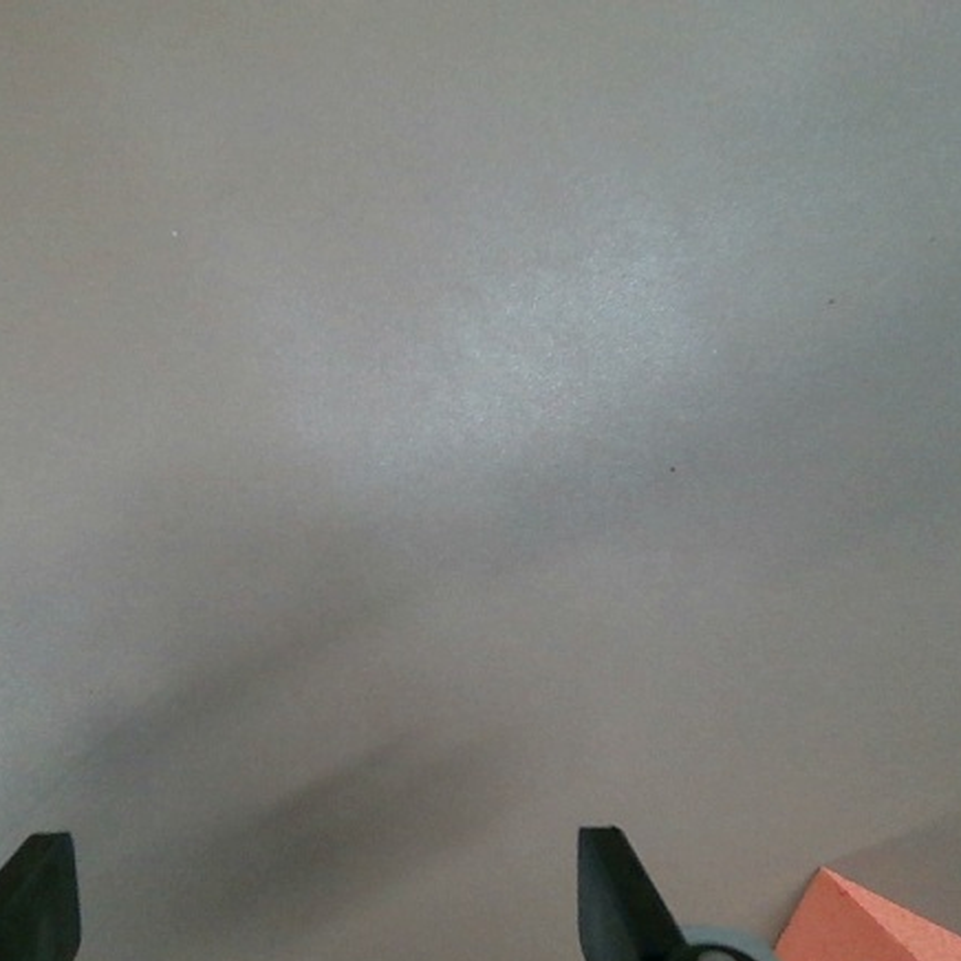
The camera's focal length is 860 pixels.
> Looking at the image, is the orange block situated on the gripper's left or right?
Easy: right.
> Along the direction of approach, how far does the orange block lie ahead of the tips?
Around 8.9 centimeters forward.
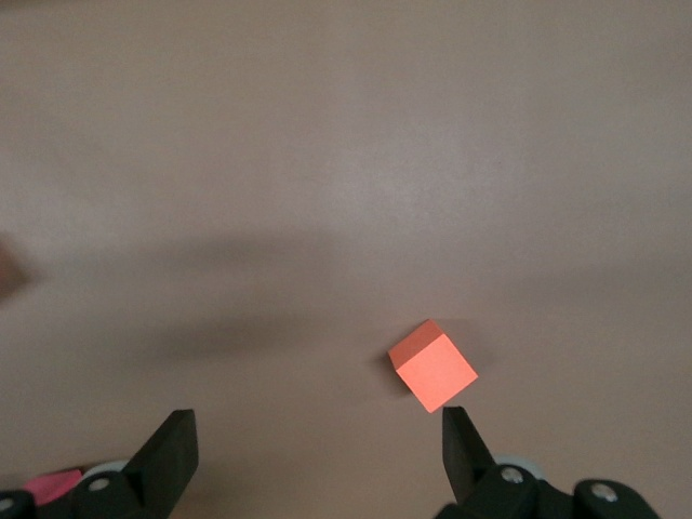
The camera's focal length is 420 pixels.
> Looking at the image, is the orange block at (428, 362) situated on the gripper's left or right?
Easy: right.
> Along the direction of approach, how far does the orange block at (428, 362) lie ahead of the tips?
Around 24.8 centimeters forward.
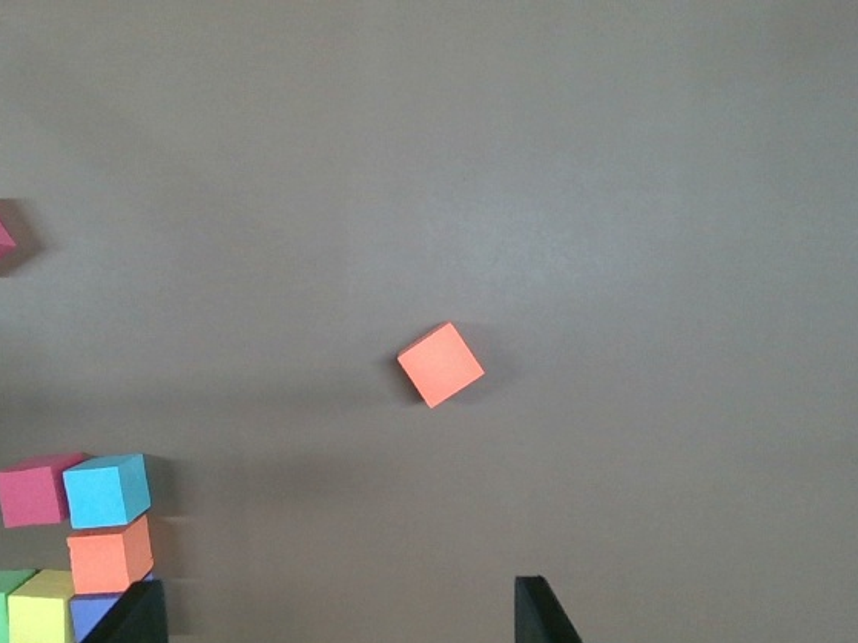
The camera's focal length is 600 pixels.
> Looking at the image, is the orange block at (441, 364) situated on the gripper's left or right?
Easy: right.
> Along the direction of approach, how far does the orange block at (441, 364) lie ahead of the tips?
Around 40.8 centimeters forward.
